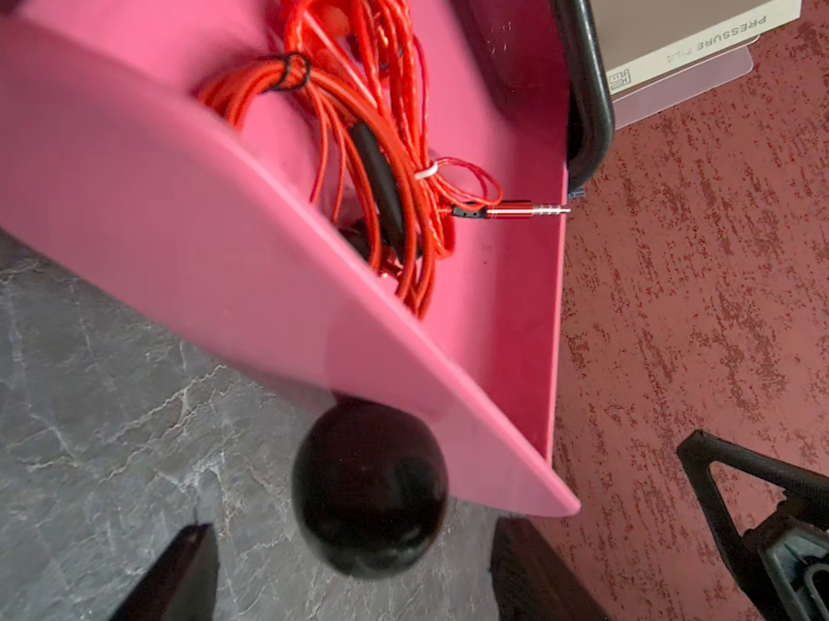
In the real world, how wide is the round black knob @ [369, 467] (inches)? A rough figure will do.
About 1 inch.
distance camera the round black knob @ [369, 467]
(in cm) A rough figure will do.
Estimated at 9 centimeters.
